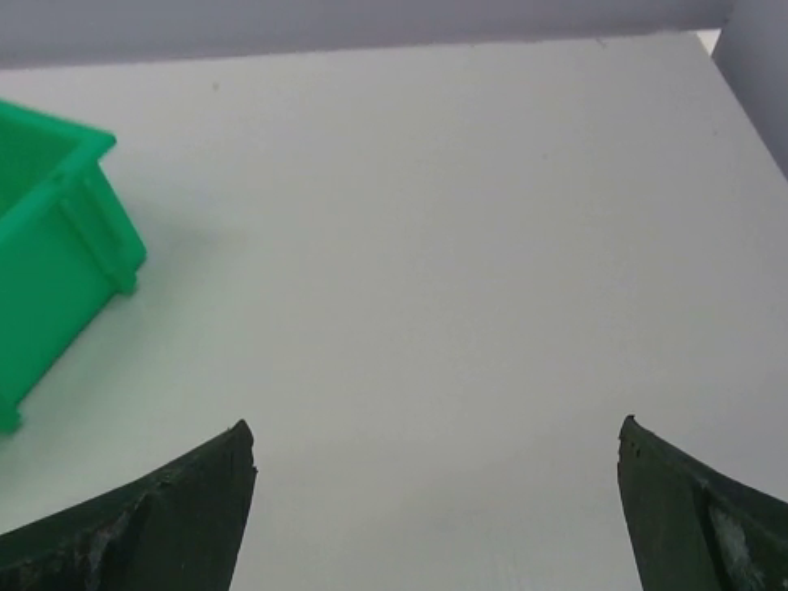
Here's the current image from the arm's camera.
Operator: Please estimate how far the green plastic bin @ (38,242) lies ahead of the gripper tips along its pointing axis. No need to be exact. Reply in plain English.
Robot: It's 14 cm.
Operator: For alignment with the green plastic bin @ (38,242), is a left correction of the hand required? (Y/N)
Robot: Y.
